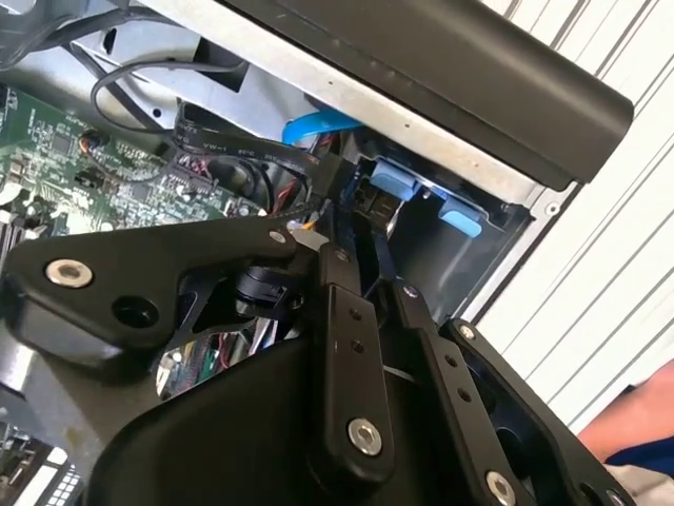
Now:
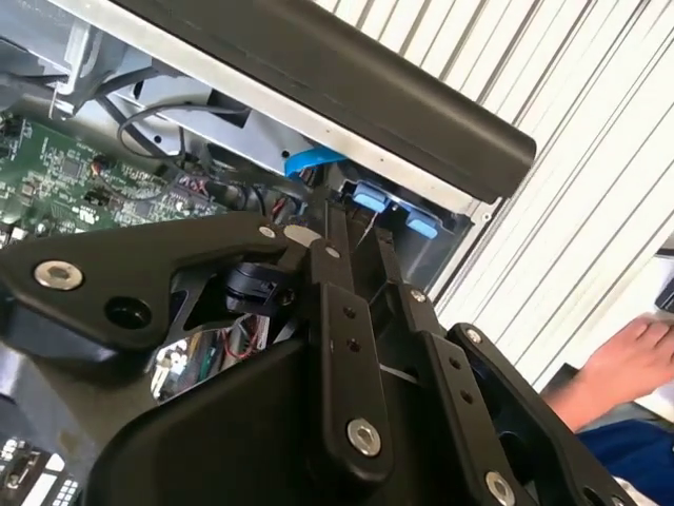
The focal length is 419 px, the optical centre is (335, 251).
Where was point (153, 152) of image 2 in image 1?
[148, 126]
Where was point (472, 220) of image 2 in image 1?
[531, 214]
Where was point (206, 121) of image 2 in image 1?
[194, 83]
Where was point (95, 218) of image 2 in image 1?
[89, 202]
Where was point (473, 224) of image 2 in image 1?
[533, 218]
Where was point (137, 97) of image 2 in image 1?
[109, 52]
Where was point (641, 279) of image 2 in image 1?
out of view
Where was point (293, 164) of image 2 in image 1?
[292, 132]
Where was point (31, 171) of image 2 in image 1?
[18, 147]
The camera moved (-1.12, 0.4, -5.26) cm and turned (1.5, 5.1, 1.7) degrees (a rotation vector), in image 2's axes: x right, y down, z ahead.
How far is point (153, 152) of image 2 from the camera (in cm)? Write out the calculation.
Match in image 1: (148, 126)
Lens distortion: small
With the camera's turn undone = (148, 126) rotated by (-1.5, -5.1, -1.7) degrees = (99, 139)
Shift in x = 99 - 153 = -54 px
Pixels from centre = 99 - 335 = -236 px
Depth = (focal length * move right - pixels from centre * move ahead) / shift = (419 * (-1.12) - (-236) * (-5.26)) / (-54) = (-469.28 - 1241.36) / (-54) = -1710.64 / (-54) = 31.7 cm
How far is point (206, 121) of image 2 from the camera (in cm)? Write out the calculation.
Match in image 1: (194, 83)
Lens distortion: small
With the camera's turn undone = (194, 83) rotated by (-1.5, -5.1, -1.7) degrees = (148, 95)
Shift in x = 148 - 206 = -58 px
Pixels from centre = 148 - 335 = -187 px
Depth = (focal length * move right - pixels from centre * move ahead) / shift = (419 * (-1.12) - (-187) * (-5.26)) / (-58) = (-469.28 - 983.62) / (-58) = -1452.9 / (-58) = 25.1 cm
